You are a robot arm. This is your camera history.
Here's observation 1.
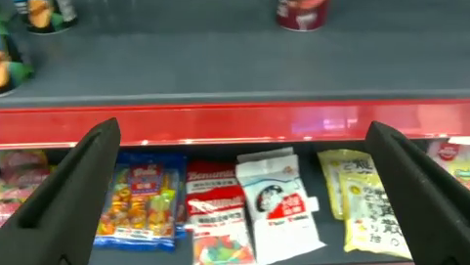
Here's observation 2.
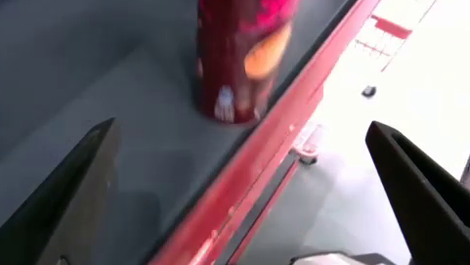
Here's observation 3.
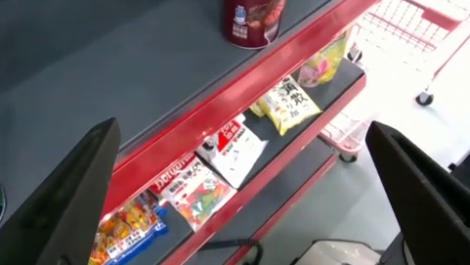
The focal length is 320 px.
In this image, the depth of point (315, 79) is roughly 83 cm.
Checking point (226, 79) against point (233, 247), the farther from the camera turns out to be point (233, 247).
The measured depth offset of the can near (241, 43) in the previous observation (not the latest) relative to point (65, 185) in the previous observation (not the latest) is 12 cm.
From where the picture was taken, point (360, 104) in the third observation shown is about 139 cm away.
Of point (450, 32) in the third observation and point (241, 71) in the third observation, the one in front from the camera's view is point (241, 71) in the third observation.
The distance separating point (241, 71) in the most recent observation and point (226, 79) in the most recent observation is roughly 2 cm.
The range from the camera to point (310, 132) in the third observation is 80 cm.
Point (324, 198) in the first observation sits 70 cm from the camera.
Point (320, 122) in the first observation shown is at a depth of 31 cm.
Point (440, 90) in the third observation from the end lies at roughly 32 cm from the camera.
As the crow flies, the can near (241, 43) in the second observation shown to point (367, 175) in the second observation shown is 127 cm.
